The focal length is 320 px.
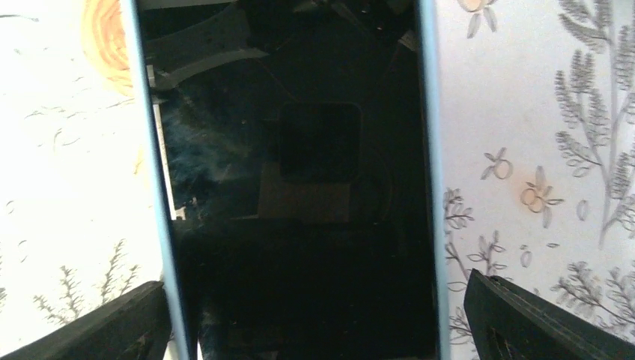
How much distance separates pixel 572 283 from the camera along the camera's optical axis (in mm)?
105

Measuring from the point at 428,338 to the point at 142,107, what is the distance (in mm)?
112

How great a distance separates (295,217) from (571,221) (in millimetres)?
89

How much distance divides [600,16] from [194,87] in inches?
4.77

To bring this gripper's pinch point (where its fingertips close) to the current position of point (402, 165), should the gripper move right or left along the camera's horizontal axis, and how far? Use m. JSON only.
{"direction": "right", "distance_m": 0.023}

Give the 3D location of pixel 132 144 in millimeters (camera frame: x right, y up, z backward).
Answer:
(-53, 11, -91)

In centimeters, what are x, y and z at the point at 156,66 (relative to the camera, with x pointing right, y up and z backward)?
(-4.5, 3.2, -8.9)

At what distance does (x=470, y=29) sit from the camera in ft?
0.31

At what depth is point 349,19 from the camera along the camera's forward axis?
0.09 m

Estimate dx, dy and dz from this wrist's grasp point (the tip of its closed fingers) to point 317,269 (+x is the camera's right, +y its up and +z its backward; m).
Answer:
(-0.002, 0.007, -0.003)

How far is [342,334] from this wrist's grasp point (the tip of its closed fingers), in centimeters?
1.6

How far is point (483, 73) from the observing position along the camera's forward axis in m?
0.10

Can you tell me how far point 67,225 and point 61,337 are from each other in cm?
4.2

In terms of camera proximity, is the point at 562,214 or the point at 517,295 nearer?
the point at 517,295

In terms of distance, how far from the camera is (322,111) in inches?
3.66

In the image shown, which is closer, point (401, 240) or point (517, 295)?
point (517, 295)

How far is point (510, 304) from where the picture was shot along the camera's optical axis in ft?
0.25

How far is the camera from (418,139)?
0.10 meters

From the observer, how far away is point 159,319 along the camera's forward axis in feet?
0.29

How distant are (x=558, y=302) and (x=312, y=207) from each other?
0.09 metres

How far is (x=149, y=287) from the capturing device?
8.7 cm

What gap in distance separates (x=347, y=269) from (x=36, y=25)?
11.0 centimetres

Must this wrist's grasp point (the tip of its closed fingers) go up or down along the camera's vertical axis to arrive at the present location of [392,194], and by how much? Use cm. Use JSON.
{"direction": "up", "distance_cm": 3.0}

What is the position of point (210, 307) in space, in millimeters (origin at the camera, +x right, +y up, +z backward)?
(-33, -38, -98)
